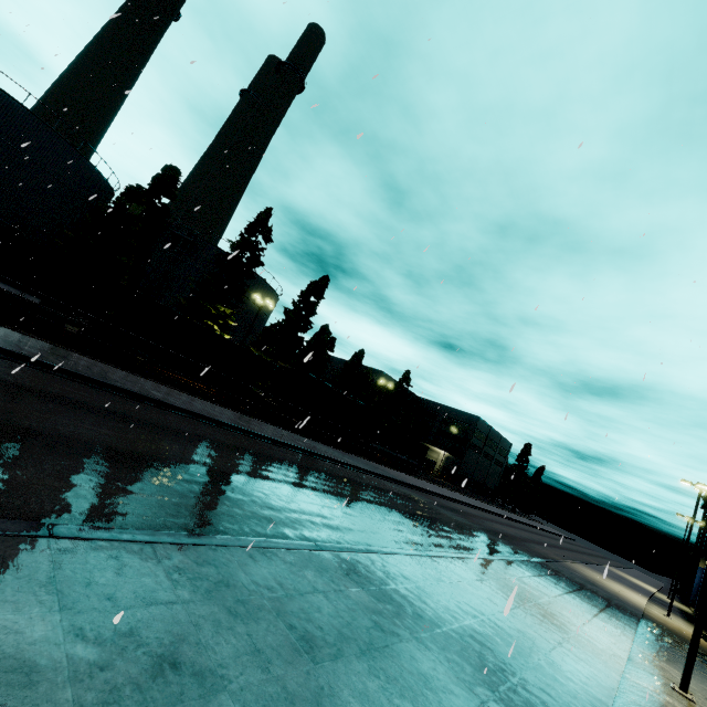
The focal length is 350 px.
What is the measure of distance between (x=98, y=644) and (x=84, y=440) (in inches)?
259

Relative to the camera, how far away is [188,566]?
16.4 ft

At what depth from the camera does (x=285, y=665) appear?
4.04 meters

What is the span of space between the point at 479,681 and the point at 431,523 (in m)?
14.4

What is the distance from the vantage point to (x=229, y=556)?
5.77 metres

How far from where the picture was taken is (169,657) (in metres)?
3.45

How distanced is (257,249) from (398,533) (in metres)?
30.4

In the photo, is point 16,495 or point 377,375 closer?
point 16,495

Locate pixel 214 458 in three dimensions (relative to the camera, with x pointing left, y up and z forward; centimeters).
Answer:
(468, -356, 1195)

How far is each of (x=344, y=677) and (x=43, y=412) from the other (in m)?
9.30

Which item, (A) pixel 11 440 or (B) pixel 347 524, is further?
(B) pixel 347 524

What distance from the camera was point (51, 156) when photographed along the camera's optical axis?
28.9 metres

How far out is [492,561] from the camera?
15164mm

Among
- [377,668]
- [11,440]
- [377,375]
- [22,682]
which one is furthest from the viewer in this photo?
[377,375]

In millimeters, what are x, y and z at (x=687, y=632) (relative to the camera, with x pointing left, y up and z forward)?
(-21476, -17927, 22719)

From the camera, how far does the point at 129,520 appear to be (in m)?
5.96

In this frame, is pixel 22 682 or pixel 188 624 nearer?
pixel 22 682

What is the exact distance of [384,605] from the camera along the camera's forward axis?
6602mm

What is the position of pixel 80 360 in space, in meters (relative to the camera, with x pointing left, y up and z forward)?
(12.75, -0.33, 16.48)

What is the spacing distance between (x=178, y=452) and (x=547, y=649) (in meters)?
10.9

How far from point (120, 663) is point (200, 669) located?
74cm

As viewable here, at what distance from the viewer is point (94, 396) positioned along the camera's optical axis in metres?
12.7

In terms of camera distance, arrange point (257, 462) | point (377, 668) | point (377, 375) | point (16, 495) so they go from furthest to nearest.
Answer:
point (377, 375), point (257, 462), point (16, 495), point (377, 668)
